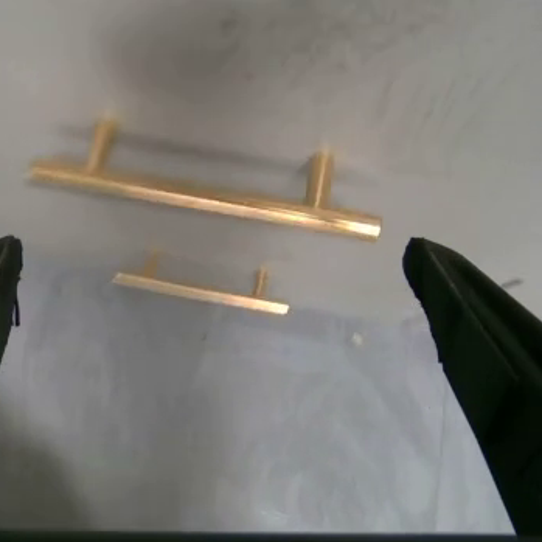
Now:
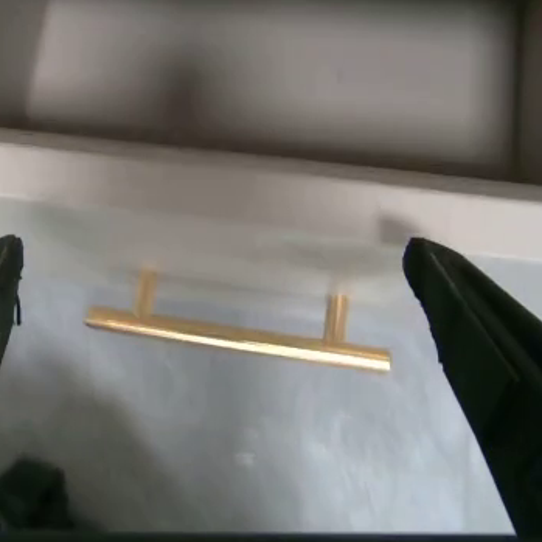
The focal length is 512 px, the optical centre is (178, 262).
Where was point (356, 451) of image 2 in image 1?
[313, 518]
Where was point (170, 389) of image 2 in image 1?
[112, 437]
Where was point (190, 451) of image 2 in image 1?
[129, 510]
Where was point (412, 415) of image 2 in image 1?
[375, 481]
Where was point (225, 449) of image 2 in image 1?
[169, 510]
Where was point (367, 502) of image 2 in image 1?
out of view
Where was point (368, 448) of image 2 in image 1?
[327, 515]
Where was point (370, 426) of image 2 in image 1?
[330, 491]
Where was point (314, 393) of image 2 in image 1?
[271, 451]
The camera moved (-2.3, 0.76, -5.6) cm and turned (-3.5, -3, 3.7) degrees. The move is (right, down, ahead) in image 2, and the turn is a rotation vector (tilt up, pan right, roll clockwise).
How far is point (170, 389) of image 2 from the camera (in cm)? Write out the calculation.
Match in image 1: (112, 437)
Lens distortion: small
Corrected for the turn = (112, 437) rotated by (3.5, 3, -3.7) degrees = (150, 405)
Shift in x = 150 - 170 = -20 px
Pixels from centre = 150 - 178 = -28 px
Depth = (focal length * move right - pixels from centre * move ahead) / shift = (512 * (-2.3) - (-28) * (-5.6)) / (-20) = (-1177.6 - 156.8) / (-20) = -1334.4 / (-20) = 66.7 cm
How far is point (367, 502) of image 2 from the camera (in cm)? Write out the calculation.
Match in image 1: out of view, so can't triangulate
Estimated depth ≈ 63.3 cm
